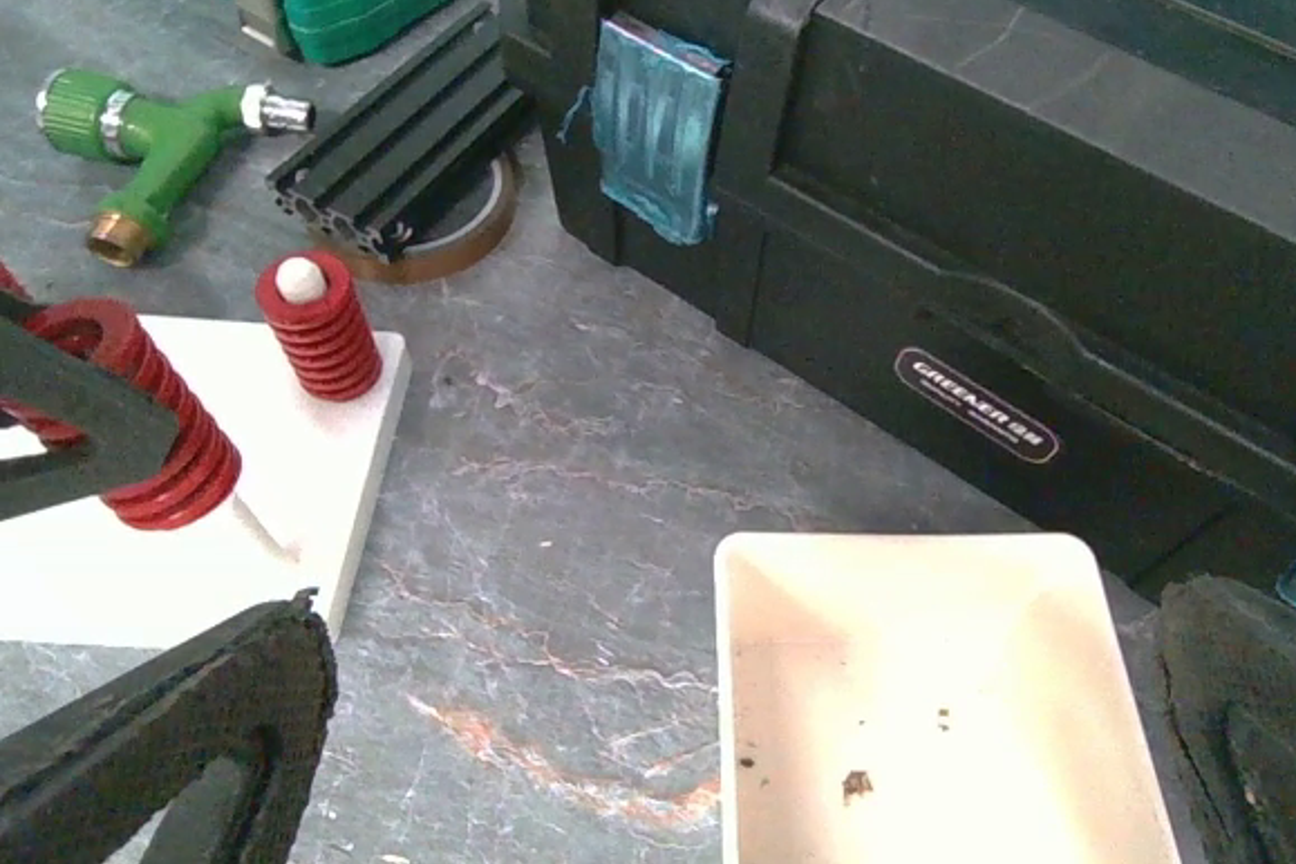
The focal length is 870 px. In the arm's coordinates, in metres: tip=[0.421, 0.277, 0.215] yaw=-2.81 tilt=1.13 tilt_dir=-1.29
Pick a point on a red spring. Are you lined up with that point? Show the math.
Red spring: pixel (325, 339)
Where the gripper would land if it went straight down: (645, 862)
Gap right in the image ~ -0.118 m
Gap up in the image ~ 0.143 m
Image right, in the arm's axes = (cos(yaw), sin(yaw)) = (cos(-2.81), sin(-2.81)) = (-0.946, -0.326)
Image up, in the arm's axes = (-sin(yaw), cos(yaw)) = (0.326, -0.946)
Move = gap right * image right + gap up * image up = -0.118 * (-0.946, -0.326) + 0.143 * (0.326, -0.946) = (0.158, -0.097) m
Goal = tip + move = (0.421, 0.277) + (0.158, -0.097) = (0.579, 0.180) m
Length of the move = sqrt(0.158**2 + (-0.097)**2) = 0.185 m
Lined up (within 0.02 m)? 0.185 >= 0.02, so no
